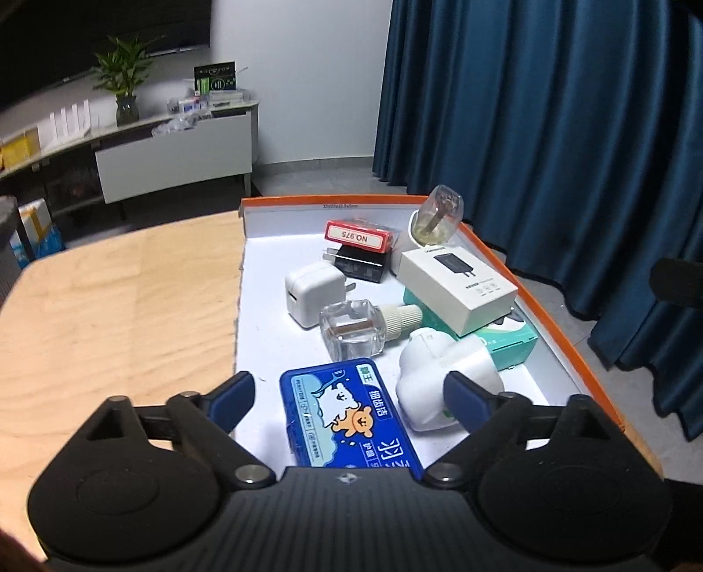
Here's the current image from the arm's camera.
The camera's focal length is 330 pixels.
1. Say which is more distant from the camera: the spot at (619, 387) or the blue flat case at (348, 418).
the spot at (619, 387)
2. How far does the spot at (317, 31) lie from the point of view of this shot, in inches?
approximately 47.8 inches
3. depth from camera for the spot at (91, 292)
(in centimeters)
approximately 27.0 centimeters
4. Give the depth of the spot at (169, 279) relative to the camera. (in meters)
approximately 0.297 meters
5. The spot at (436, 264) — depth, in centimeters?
approximately 24.2 centimeters
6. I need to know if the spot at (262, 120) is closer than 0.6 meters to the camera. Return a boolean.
false
